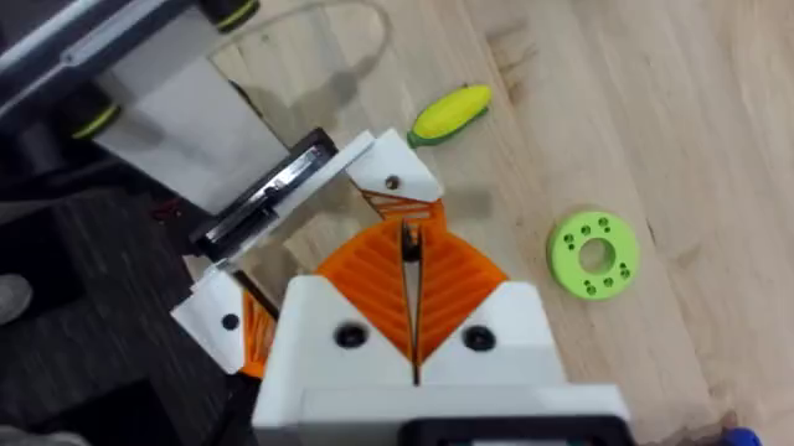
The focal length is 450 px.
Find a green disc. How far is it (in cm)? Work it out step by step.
Position in the image: (599, 280)
Edges: (547, 255), (638, 255)
Apparent span = 638 - 547 = 91 px
True span ≈ 9.1 cm
Distance = focal length · true span / apparent span = 450 · 9.1 / 91 = 45.0 cm
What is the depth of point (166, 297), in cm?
117.8
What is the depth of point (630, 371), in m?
0.481
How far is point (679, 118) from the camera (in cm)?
46.4
